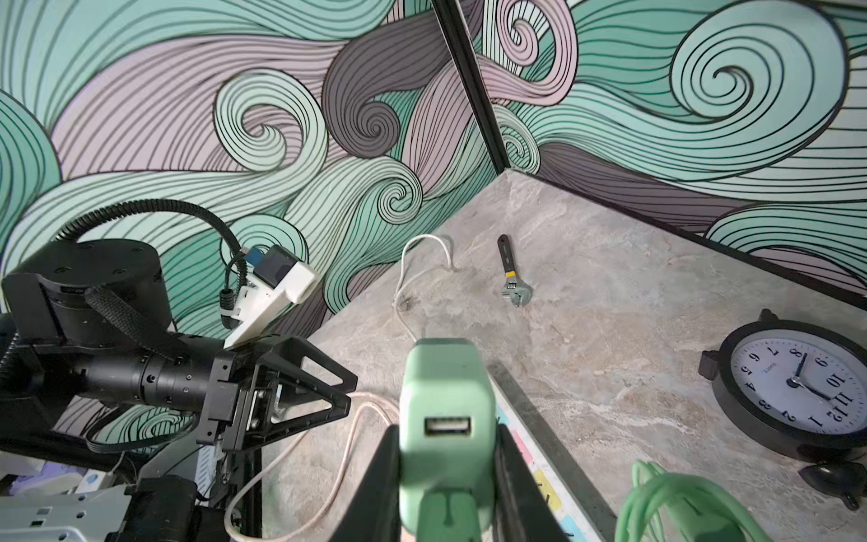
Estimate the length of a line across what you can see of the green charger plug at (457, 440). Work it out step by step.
Actual size: about 2.5 cm
Opposite edges: (399, 440), (495, 440)
Apparent size = 495 - 399 = 96 px
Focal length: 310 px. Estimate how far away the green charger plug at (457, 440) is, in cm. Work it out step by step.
Depth = focal length * actual size / apparent size = 310 * 2.5 / 96 = 8.1 cm
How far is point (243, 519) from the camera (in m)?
0.451
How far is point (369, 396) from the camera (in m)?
0.474
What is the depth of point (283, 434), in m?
0.237
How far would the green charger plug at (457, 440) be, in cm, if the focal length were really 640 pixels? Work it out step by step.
Depth = focal length * actual size / apparent size = 640 * 2.5 / 96 = 16.7 cm
